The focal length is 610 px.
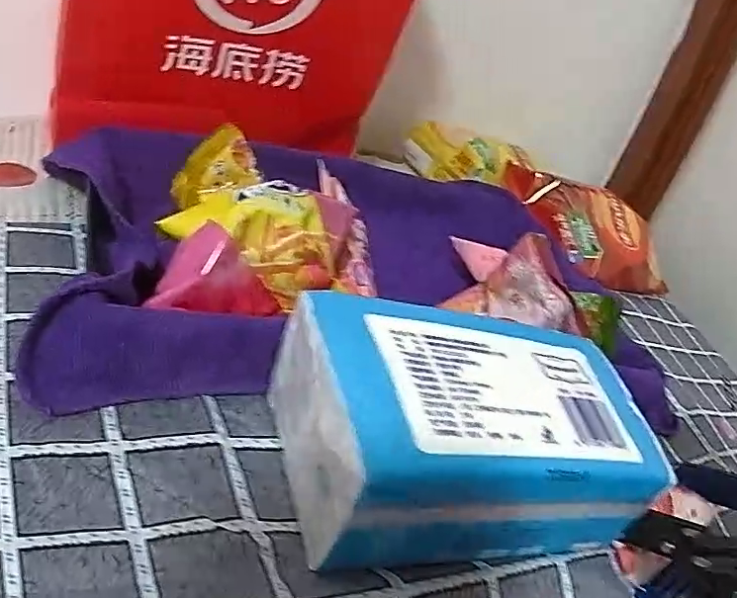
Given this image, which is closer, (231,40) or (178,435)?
(178,435)

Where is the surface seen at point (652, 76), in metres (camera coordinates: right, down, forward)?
(0.381, -0.317, 0.710)

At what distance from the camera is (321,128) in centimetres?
44.6

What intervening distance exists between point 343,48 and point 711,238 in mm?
557

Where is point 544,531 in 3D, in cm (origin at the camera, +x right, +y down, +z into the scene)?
(7.4, 8.7, 22.4)

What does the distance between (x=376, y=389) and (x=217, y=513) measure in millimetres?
70

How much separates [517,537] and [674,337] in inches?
15.84

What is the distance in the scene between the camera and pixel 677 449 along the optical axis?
0.367 meters

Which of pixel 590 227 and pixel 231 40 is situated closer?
pixel 231 40

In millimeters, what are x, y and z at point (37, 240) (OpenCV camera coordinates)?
(-170, -40, 288)

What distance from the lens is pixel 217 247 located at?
24.5 cm

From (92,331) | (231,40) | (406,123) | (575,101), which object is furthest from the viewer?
(575,101)

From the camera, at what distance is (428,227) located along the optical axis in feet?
1.506

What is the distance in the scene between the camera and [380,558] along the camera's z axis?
19.5 cm

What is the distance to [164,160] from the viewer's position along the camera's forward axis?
371 mm

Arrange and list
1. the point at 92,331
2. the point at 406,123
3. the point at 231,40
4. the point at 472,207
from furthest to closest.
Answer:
the point at 406,123 > the point at 472,207 > the point at 231,40 > the point at 92,331

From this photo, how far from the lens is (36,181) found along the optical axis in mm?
350

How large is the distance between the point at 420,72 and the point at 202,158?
1.145 ft

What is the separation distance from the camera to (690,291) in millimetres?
740

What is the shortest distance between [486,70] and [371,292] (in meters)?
0.410

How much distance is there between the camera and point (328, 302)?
0.224 m

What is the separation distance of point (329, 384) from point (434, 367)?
0.041 metres

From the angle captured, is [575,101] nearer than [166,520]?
No
